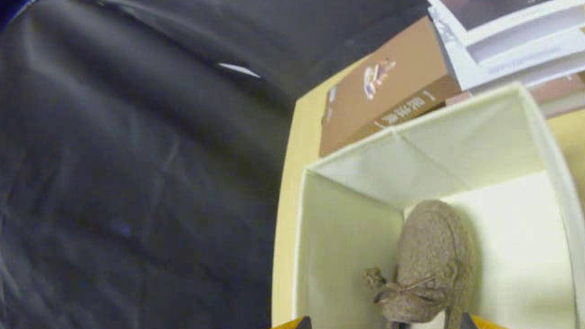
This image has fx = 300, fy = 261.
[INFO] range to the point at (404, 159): 23 centimetres.
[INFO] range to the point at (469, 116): 16 centimetres.
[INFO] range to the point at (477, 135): 18 centimetres.
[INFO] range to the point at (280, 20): 73 centimetres.
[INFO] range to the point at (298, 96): 94 centimetres.
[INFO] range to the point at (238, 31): 76 centimetres.
